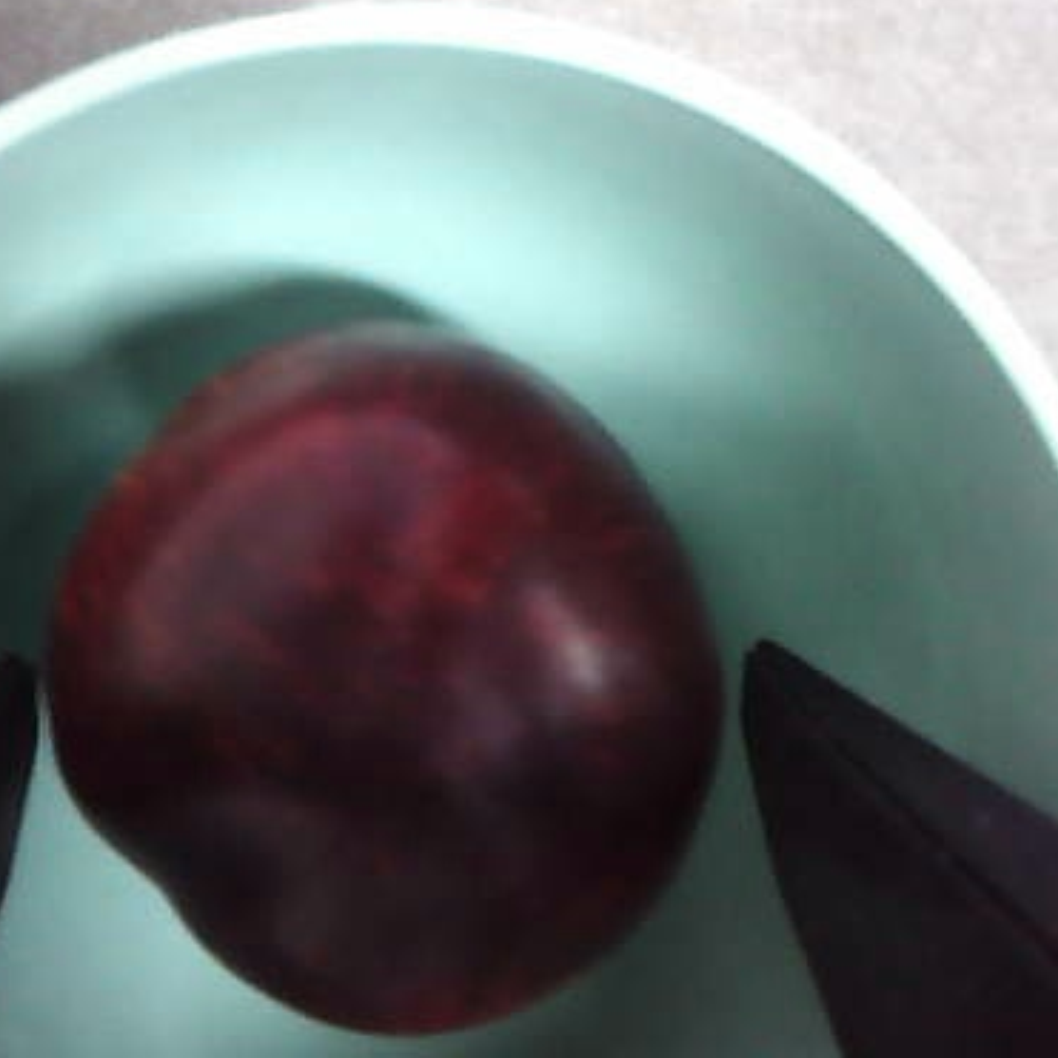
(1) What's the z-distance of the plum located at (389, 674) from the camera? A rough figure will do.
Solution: 4 in
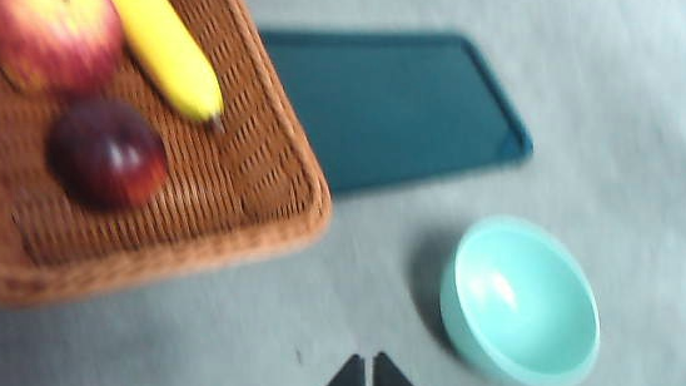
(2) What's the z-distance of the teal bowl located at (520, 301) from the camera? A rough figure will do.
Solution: 18 in
